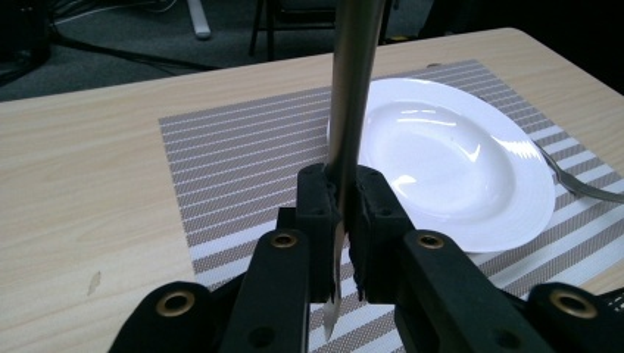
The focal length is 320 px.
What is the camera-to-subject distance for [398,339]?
0.727ft

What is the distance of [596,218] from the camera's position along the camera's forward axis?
31.5 centimetres

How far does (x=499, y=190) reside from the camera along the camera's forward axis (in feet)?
0.97

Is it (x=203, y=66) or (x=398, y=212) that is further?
(x=203, y=66)

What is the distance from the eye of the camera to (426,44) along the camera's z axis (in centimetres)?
49.2

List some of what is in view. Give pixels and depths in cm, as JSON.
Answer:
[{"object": "white plate", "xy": [455, 158], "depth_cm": 32.9}, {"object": "table knife", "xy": [352, 94], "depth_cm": 7.7}]

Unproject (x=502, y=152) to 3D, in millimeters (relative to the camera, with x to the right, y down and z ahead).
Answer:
(191, -25, 319)

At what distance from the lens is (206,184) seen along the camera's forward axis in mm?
281

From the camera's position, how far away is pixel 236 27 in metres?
1.66

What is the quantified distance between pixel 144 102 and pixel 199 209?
153 mm

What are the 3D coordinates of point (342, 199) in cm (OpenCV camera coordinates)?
(0.9, 0.7, 9.8)

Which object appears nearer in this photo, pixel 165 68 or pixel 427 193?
pixel 427 193

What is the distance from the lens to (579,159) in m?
0.37

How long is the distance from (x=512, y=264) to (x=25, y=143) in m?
0.44

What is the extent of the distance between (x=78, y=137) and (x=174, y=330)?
318 millimetres

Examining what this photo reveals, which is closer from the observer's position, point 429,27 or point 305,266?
point 305,266

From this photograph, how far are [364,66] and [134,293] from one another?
0.734 ft

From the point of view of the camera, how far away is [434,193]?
0.30 meters
